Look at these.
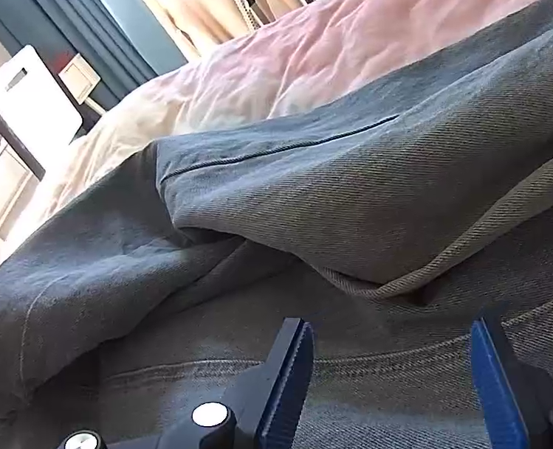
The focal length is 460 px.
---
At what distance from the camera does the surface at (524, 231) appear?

Approximately 16.7 cm

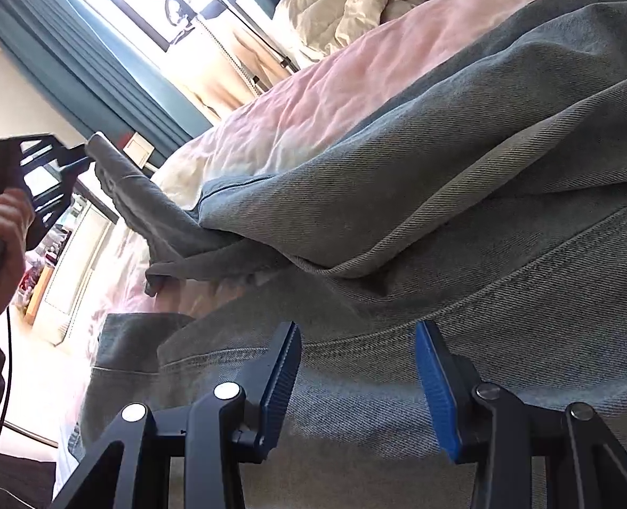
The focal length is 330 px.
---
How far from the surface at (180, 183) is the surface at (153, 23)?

Approximately 150.5 cm

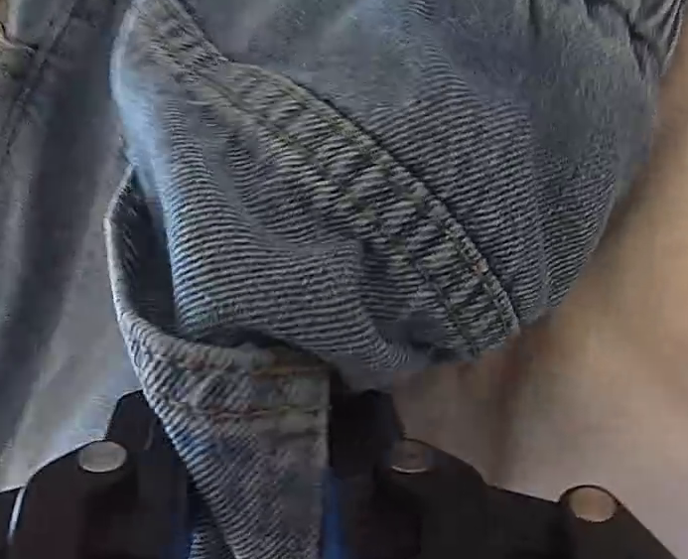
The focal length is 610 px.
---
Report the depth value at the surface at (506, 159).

Approximately 8.9 cm

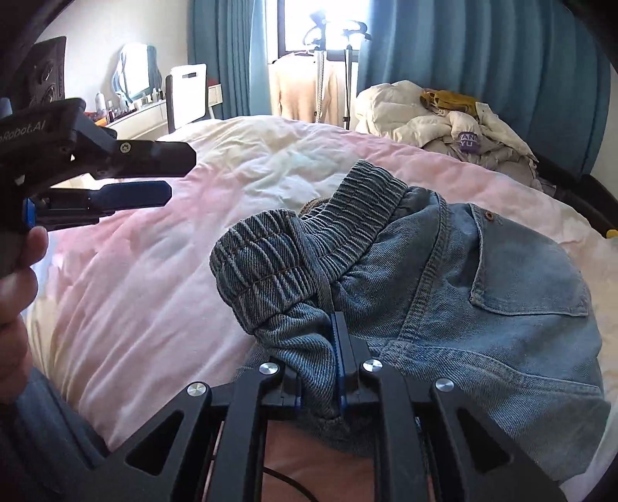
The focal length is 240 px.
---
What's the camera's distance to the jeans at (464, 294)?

Approximately 13.3 cm

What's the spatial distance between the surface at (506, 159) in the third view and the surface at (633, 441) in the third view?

Approximately 7.1 cm

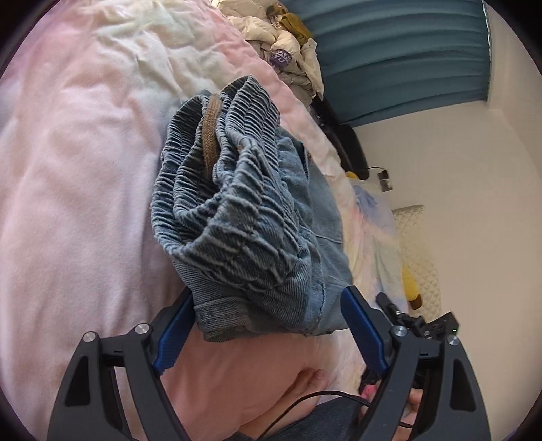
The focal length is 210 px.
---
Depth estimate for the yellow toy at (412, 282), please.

Approximately 96.0 cm

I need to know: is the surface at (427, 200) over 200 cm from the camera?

No

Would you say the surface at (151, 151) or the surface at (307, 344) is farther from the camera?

The surface at (307, 344)

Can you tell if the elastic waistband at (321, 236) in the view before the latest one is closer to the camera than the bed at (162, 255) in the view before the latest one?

Yes

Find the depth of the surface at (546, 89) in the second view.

Approximately 11.2 cm

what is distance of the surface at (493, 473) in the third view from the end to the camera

Approximately 13.4 cm

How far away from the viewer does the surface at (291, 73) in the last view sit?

Approximately 77.7 cm

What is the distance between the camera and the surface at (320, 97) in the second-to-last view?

Approximately 103.4 cm

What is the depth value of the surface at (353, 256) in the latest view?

Approximately 69.6 cm

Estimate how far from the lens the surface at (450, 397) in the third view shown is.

Approximately 14.0 cm

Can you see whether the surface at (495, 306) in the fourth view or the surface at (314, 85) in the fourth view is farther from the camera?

The surface at (314, 85) in the fourth view

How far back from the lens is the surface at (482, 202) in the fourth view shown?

Approximately 31.8 cm

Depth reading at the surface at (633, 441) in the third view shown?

Approximately 11.7 cm

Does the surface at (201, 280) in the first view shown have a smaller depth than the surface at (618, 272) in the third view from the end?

No

